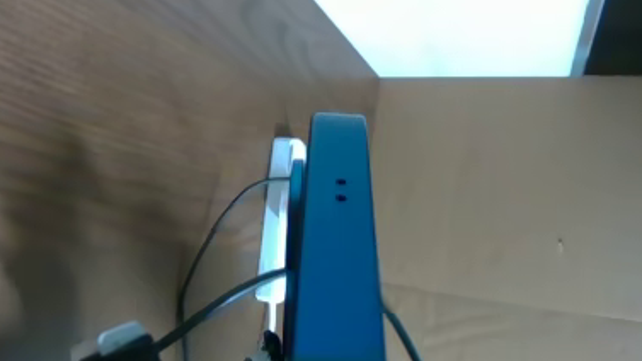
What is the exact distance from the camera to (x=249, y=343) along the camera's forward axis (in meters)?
0.68

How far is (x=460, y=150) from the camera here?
1.04 metres

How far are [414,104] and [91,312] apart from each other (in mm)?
797

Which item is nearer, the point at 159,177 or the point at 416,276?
the point at 159,177

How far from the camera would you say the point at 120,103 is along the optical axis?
0.44m

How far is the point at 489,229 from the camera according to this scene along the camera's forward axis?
996 millimetres

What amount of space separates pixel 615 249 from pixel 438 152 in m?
0.34

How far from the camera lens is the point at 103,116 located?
42.0cm

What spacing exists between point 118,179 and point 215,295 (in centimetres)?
20.7

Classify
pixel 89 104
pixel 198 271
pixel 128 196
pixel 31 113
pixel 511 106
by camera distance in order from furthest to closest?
1. pixel 511 106
2. pixel 198 271
3. pixel 128 196
4. pixel 89 104
5. pixel 31 113

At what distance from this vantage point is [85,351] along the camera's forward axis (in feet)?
0.99

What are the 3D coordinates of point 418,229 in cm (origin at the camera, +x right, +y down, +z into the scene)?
(18.3, 9.2, 104.5)

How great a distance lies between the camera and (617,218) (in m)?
0.92

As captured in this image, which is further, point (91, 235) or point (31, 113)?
point (91, 235)

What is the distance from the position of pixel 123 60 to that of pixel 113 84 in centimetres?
2.3

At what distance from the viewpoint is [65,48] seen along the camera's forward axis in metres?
0.38

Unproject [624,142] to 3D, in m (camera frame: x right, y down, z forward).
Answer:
(0.509, -0.064, 0.929)
